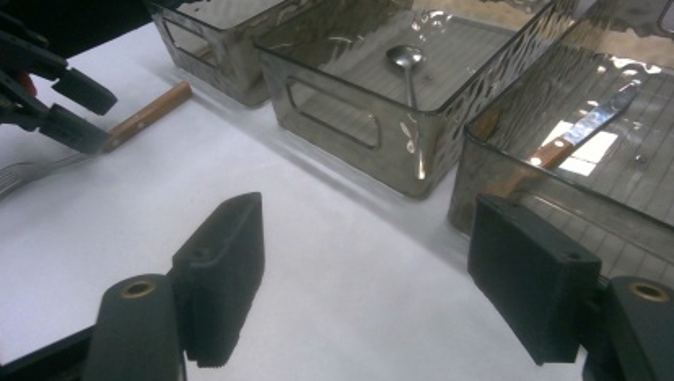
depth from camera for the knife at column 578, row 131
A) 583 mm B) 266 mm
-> B
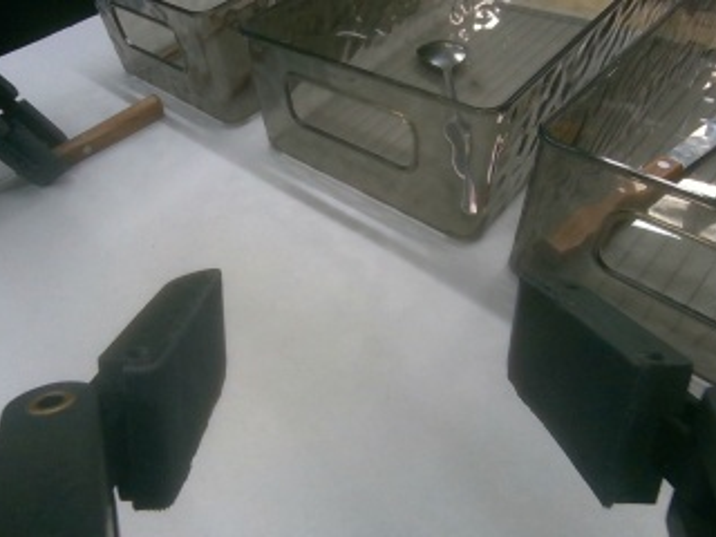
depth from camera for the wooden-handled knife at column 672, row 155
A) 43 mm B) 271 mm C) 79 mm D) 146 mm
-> B
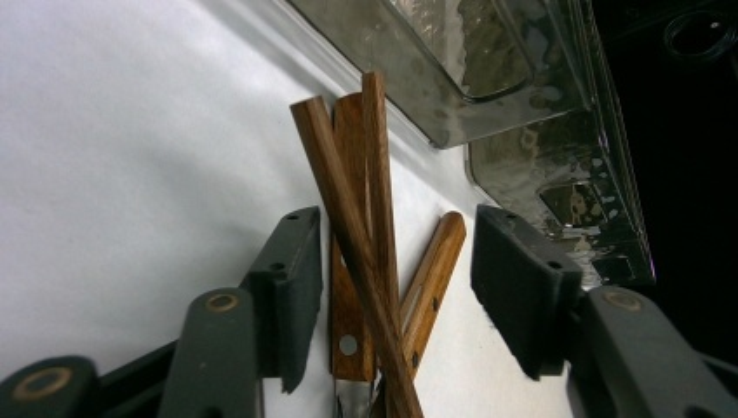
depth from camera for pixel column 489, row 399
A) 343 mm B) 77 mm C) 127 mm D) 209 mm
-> D
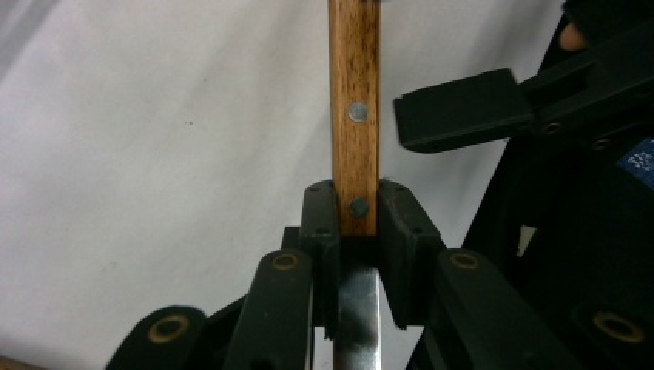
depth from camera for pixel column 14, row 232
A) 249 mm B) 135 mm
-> B
